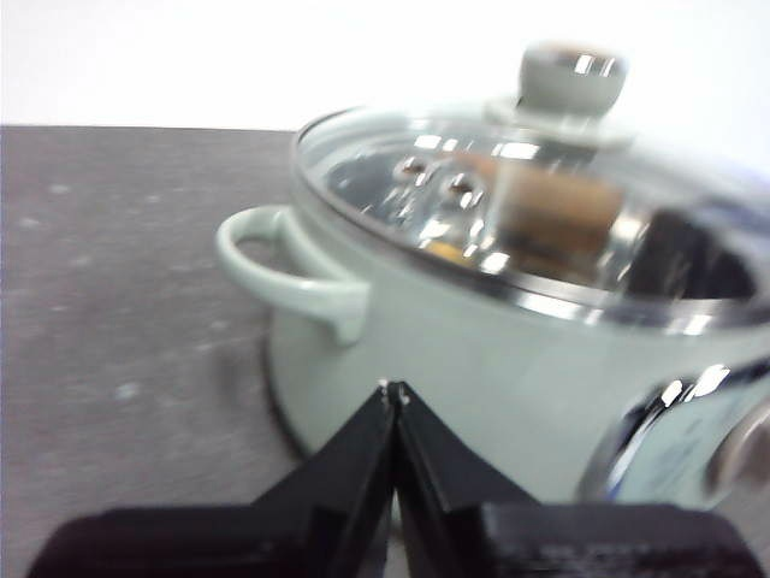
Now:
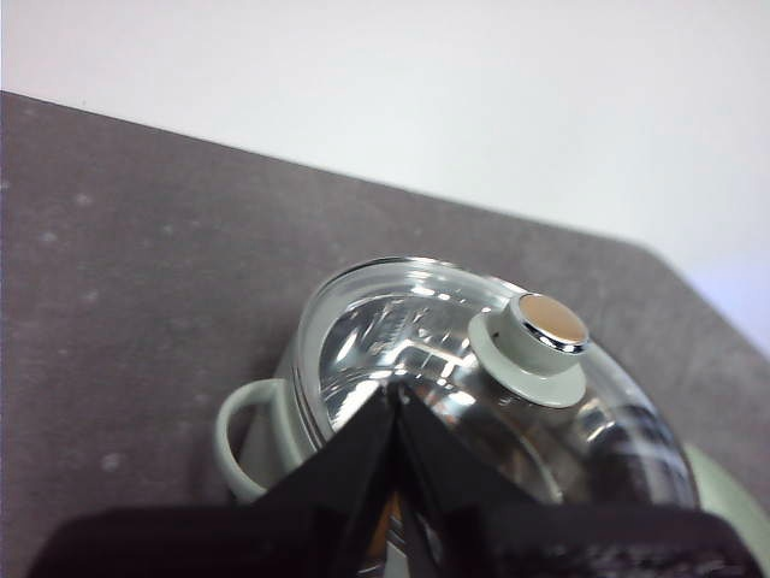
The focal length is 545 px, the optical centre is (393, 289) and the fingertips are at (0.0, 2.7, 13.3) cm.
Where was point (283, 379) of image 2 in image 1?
[288, 205]
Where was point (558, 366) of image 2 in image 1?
[605, 98]
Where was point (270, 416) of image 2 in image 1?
[284, 246]
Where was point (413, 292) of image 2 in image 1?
[418, 146]
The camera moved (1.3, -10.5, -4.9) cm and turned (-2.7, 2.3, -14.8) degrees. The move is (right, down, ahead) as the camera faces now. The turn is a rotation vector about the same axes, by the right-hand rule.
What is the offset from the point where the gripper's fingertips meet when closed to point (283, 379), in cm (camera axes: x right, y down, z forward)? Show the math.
Match in image 1: (288, 205)
Lens distortion: small
Corrected for the turn = (288, 205) rotated by (2.7, -2.3, 14.8) degrees = (293, 151)
Shift in y = 151 - 379 = -228 px
Pixels from centre = 151 - 289 = -138 px
Depth = (focal length · move down - pixels from centre · move ahead) / shift = (545 · (-10.5) - (-138) · (-4.9)) / (-228) = (-5722.5 - 676.2) / (-228) = -6398.7 / (-228) = 28.1 cm
Right of the camera = (x - centre x) · depth / focal length = (283 - 393) · 28.1 / 545 = -5.7 cm
Down from the camera = (y - centre y) · depth / focal length = (379 - 289) · 28.1 / 545 = 4.6 cm
Offset = (right, down, depth) - fingertips = (-5.7, 4.6, 28.1) - (0.0, 2.7, 13.3) = (-5.7, 1.9, 14.8) cm
Would closing now pinch that exact spot? no
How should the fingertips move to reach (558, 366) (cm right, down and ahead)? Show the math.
Match in image 1: (605, 98)
Lens distortion: small
Corrected for the turn = (605, 98) rotated by (2.7, -2.3, 14.8) degrees = (628, 130)
Shift in y = 130 - 366 = -236 px
Pixels from centre = 130 - 289 = -159 px
Depth = (focal length · move down - pixels from centre · move ahead) / shift = (545 · (-10.5) - (-159) · (-4.9)) / (-236) = (-5722.5 - 779.1) / (-236) = -6501.6 / (-236) = 27.5 cm
Right of the camera = (x - centre x) · depth / focal length = (558 - 393) · 27.5 / 545 = 8.3 cm
Down from the camera = (y - centre y) · depth / focal length = (366 - 289) · 27.5 / 545 = 3.9 cm
Offset = (right, down, depth) - fingertips = (8.3, 3.9, 27.5) - (0.0, 2.7, 13.3) = (8.3, 1.2, 14.2) cm
Would closing now pinch that exact spot? no
